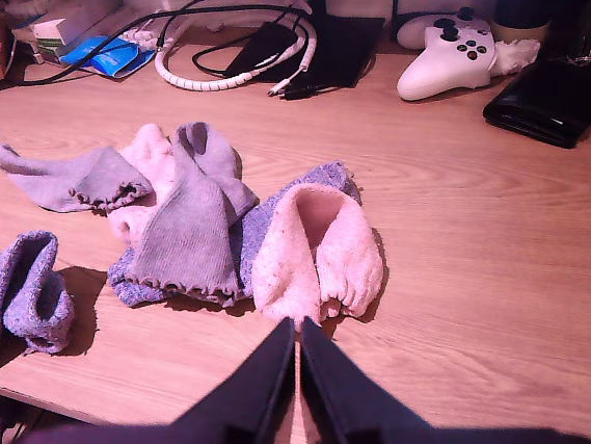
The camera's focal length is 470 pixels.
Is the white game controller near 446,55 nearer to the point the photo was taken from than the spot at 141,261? no
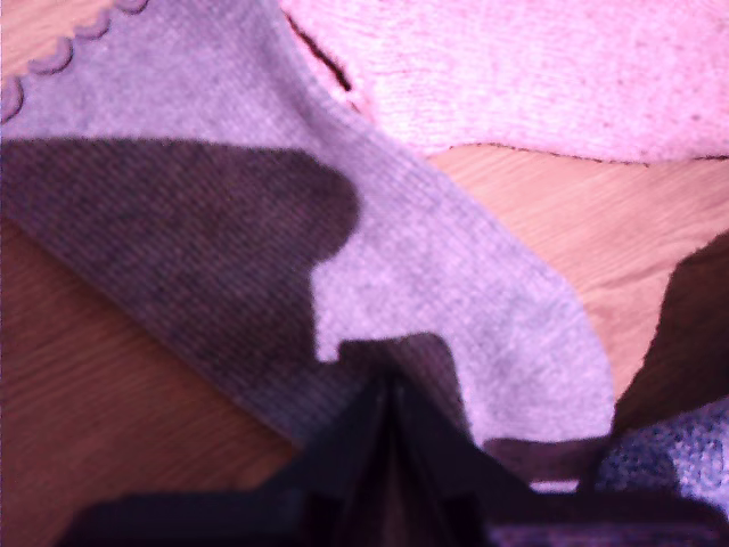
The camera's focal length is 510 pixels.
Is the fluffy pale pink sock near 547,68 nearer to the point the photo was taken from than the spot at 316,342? no
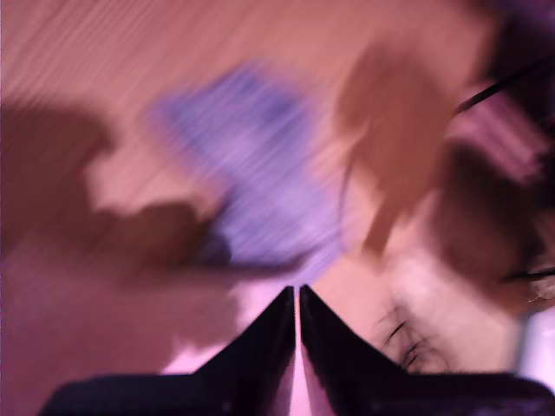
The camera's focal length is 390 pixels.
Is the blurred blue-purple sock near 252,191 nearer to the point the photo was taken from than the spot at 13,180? no
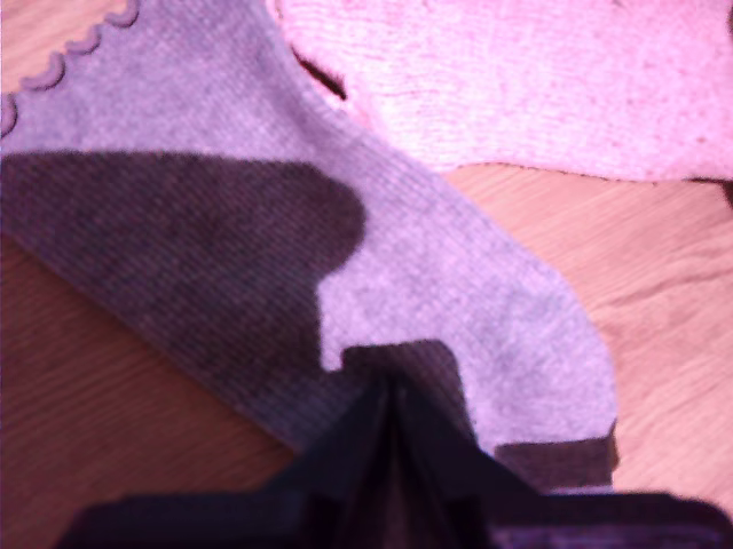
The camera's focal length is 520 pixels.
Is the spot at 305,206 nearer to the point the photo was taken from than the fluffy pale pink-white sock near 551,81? yes
